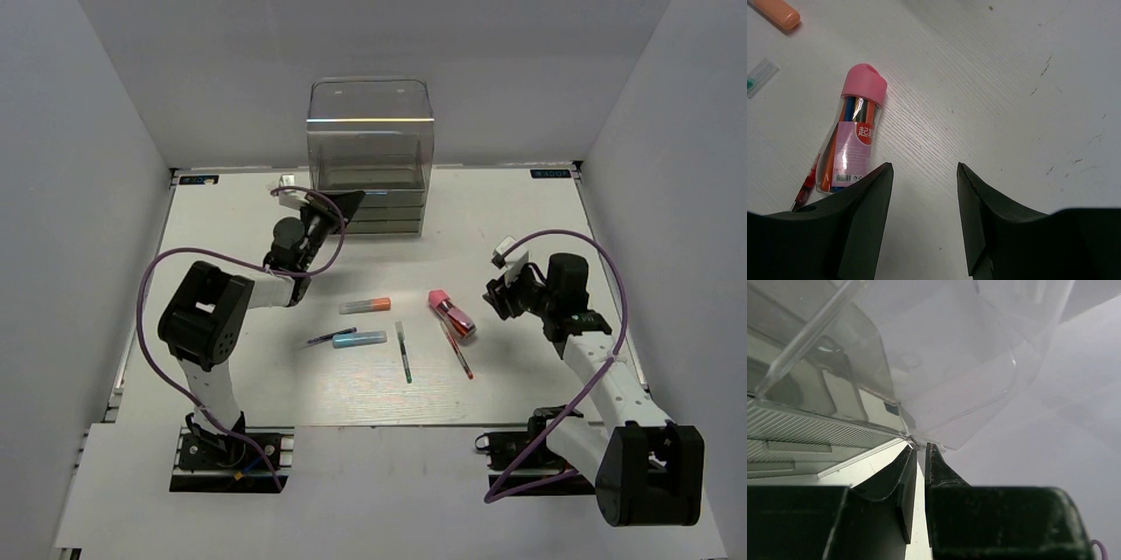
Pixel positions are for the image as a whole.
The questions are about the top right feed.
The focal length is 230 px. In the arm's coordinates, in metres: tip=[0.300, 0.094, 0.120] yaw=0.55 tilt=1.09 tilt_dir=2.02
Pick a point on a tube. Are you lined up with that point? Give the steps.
Tube: at (852, 134)
Going straight down, the gripper lands at: (910, 176)
Error right in the picture ~ -0.058 m
Error up in the picture ~ 0.036 m
Picture right, in the arm's axes = (cos(yaw), sin(yaw)) = (cos(0.55), sin(0.55)) = (0.853, 0.523)
Picture up, in the arm's axes = (-sin(yaw), cos(yaw)) = (-0.523, 0.853)
Move = error right * picture right + error up * picture up = -0.058 * (0.853, 0.523) + 0.036 * (-0.523, 0.853) = (-0.068, 0.000) m
Target = tip + move = (0.300, 0.094) + (-0.068, 0.000) = (0.232, 0.094) m
Length of the move = sqrt((-0.068)**2 + 0.000**2) = 0.068 m
Lined up (within 0.02 m)? 0.068 >= 0.02, so no
